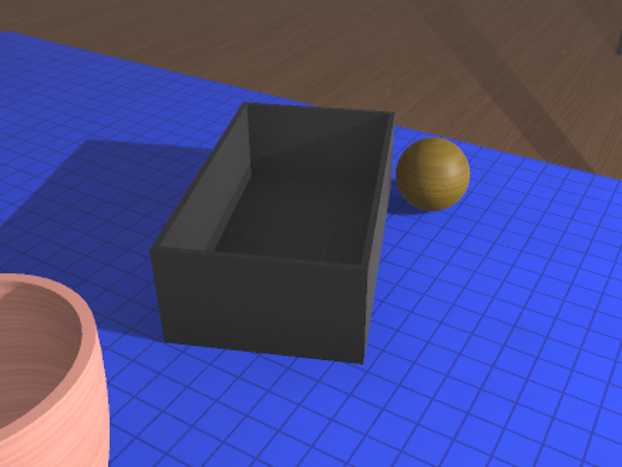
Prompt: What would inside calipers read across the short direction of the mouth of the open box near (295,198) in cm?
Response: ~11 centimeters

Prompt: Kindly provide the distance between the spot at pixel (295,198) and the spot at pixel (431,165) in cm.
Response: ~11 centimeters

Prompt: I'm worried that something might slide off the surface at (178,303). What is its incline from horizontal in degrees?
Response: ~90°

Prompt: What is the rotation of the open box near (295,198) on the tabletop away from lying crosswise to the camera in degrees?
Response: ~80°

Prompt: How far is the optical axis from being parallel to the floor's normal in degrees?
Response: ~56°

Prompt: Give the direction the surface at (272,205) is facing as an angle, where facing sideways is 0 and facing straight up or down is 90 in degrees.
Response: ~90°

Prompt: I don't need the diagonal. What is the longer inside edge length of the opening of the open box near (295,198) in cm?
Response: ~19 centimeters

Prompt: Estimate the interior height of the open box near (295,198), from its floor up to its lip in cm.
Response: ~6 centimeters

